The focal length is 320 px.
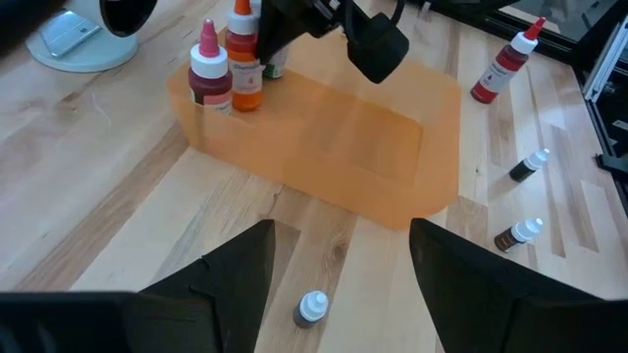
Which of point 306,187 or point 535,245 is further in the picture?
point 535,245

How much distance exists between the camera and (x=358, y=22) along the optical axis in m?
0.239

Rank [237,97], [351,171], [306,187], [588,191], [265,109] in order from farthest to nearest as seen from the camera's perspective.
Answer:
[588,191]
[265,109]
[237,97]
[306,187]
[351,171]

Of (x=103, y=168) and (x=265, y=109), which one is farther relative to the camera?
(x=265, y=109)

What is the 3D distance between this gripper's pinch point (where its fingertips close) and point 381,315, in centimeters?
17.3

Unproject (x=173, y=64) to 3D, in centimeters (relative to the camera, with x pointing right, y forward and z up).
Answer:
(-16.6, 36.7, 13.5)

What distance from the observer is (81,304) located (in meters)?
0.034

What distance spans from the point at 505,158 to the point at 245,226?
0.338 m

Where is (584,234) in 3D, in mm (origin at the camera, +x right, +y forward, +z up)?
(303, 355, -62)

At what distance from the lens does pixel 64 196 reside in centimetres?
25.1

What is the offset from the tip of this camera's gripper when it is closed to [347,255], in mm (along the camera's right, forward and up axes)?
(17, 167, -46)

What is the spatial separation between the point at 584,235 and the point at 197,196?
41.6 cm

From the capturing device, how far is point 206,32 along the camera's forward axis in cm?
22.8

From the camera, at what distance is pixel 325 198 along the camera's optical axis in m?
0.302

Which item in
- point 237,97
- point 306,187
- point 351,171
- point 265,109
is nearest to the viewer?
point 351,171

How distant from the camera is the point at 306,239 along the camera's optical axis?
27.6 cm

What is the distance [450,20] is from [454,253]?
0.674 meters

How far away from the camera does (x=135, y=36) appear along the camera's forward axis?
367 millimetres

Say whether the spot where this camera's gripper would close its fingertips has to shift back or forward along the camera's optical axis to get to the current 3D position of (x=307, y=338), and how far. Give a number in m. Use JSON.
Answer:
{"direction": "forward", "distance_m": 0.121}

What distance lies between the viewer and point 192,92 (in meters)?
0.257

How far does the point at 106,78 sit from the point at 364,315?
13.61 inches

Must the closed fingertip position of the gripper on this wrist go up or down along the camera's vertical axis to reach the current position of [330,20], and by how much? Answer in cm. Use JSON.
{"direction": "up", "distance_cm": 14.3}

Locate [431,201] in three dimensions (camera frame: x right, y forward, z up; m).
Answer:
(0.092, 0.255, -0.017)

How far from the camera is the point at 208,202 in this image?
27.6 centimetres

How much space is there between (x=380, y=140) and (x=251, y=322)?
314mm

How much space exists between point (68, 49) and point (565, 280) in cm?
55.6

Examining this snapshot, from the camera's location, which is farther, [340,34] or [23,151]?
[340,34]
